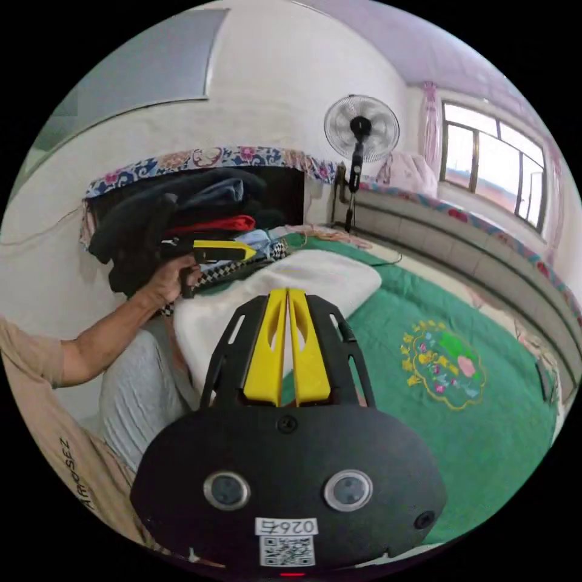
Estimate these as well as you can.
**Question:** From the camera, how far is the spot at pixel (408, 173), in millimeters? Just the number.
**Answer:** 1753

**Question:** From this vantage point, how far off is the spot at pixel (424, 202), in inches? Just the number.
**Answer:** 40.8

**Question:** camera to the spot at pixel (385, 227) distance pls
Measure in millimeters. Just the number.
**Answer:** 1438

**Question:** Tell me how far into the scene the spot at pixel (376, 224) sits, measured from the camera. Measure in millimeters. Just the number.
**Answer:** 1499

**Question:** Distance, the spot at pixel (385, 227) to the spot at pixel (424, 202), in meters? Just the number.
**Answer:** 0.462

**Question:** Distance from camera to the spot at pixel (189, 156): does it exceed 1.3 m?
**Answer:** no

